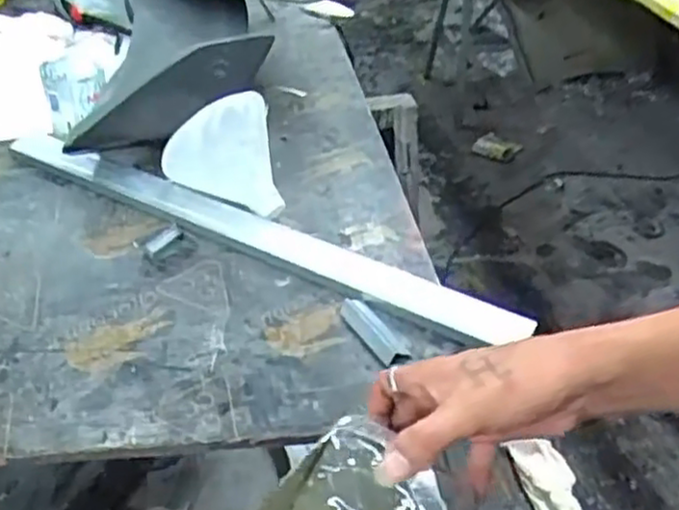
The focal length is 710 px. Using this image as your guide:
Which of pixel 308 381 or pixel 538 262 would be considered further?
pixel 538 262

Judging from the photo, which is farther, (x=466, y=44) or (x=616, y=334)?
(x=466, y=44)

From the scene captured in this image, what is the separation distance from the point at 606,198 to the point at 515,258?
434 mm

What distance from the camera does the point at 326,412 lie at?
65.1 cm

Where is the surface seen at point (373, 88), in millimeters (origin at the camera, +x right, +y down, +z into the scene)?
(124, -634, 2740)

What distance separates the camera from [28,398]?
2.081ft

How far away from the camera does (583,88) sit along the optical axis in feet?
8.787

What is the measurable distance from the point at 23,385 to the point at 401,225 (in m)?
0.457

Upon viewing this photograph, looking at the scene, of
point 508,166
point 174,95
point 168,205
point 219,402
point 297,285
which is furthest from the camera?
point 508,166

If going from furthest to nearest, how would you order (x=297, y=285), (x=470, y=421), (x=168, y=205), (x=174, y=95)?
1. (x=174, y=95)
2. (x=168, y=205)
3. (x=297, y=285)
4. (x=470, y=421)

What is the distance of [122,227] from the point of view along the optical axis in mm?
840

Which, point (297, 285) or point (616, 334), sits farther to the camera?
point (297, 285)

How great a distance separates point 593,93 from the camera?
2721 mm

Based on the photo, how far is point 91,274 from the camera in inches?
30.21

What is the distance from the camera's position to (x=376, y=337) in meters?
0.716

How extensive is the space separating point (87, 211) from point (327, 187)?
306 mm

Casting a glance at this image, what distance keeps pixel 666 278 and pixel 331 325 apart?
1605 mm

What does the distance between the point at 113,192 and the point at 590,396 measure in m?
0.654

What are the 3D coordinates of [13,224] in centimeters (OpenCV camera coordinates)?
(-40.8, -3.9, 84.8)

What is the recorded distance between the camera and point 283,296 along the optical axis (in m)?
0.757

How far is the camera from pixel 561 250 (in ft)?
7.087

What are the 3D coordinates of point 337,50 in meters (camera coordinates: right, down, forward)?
(-0.005, -0.351, 1.228)

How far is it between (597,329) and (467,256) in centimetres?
171.5
